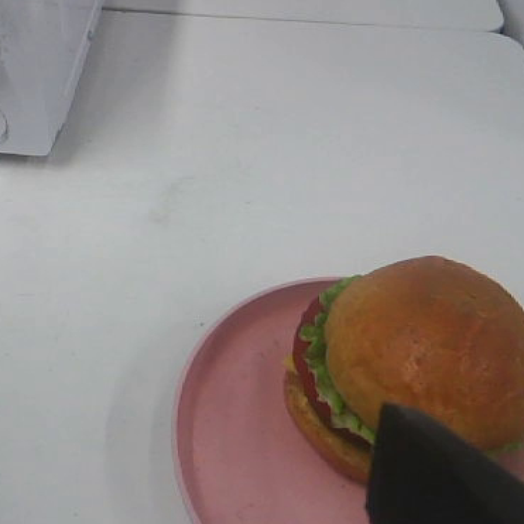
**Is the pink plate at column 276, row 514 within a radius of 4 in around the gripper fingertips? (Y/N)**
N

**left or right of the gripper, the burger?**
right

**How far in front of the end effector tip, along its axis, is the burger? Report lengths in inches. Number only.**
6.8

